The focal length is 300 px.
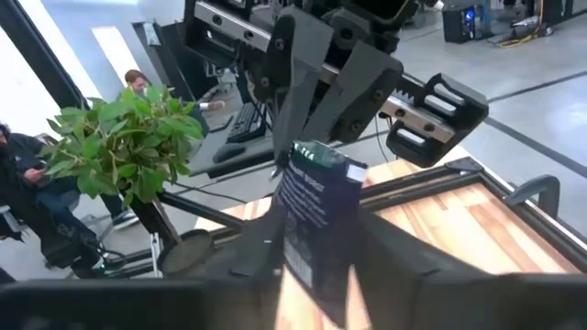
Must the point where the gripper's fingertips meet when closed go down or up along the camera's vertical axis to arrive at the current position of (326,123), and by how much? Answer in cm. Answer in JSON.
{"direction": "up", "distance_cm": 3.9}

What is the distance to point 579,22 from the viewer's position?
3.630m

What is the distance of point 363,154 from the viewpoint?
252.0cm

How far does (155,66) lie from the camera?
4.601 meters

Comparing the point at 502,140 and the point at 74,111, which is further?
the point at 502,140

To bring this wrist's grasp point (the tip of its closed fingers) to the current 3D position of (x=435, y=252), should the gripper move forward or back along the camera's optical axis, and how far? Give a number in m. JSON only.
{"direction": "back", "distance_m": 0.039}

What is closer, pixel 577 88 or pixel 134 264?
pixel 134 264

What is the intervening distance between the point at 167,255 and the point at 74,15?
487.6 centimetres

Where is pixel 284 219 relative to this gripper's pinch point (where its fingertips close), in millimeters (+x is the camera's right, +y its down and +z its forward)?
(-13, 2, 5)

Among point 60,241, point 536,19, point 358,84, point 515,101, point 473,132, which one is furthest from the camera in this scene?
point 536,19

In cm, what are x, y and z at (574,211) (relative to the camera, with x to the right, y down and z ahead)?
(142.4, 22.2, 147.8)

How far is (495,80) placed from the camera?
3009 millimetres

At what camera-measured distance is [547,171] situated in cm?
176.0

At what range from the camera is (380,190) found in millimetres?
709

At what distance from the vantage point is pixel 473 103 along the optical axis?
0.164 m

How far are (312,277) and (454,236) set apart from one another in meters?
0.540

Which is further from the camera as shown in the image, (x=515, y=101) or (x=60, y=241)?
(x=515, y=101)

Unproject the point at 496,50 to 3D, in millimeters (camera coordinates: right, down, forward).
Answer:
(2612, -1476, 3736)

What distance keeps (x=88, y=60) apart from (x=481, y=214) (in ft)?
16.804

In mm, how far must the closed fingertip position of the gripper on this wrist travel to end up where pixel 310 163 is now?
20

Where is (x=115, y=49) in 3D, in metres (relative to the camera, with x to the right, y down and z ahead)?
(-2.645, -1.775, 4.427)

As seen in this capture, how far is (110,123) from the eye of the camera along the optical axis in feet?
1.453

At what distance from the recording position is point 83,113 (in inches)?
18.34

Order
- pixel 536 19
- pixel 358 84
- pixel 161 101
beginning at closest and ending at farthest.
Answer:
pixel 358 84, pixel 161 101, pixel 536 19

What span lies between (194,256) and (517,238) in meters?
0.588

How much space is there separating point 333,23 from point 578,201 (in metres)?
2.012

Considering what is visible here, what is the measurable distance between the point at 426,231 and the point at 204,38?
1.782 ft
